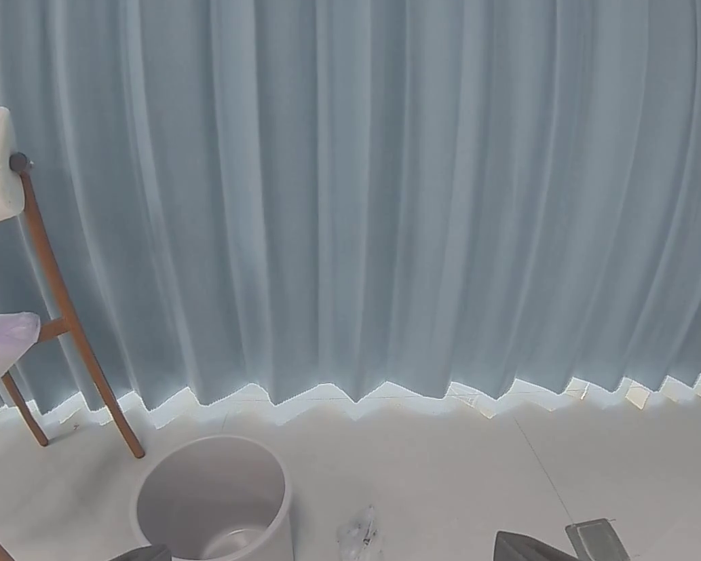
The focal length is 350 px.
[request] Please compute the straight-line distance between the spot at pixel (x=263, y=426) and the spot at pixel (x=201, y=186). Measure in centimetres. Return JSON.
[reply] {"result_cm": 58.5}
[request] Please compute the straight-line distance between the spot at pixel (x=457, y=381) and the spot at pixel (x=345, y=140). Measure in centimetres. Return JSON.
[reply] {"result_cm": 65.2}
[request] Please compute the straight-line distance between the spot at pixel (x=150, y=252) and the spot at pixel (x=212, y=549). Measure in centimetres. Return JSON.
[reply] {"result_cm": 67.1}
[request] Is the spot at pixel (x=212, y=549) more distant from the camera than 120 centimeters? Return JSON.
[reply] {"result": false}
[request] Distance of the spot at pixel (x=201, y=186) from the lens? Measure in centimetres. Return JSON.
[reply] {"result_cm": 73.4}
